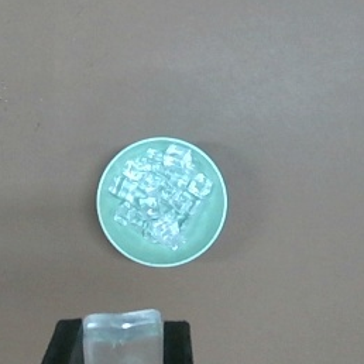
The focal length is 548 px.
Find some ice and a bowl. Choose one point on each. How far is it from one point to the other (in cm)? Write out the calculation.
Ice: at (121, 358), depth ≈ 14.9 cm
Bowl: at (161, 203), depth ≈ 59.2 cm
Difference in the image plane ≈ 1.3 cm
Depth difference = 59.2 - 14.9 = 44.3 cm
Straight-line distance = sqrt(difference in the image plane^2 + depth difference^2) = sqrt(1.3^2 + 44.3^2) = 44.3 cm
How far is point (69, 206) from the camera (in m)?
0.621
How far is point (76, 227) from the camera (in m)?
0.622
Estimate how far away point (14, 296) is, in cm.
62.8
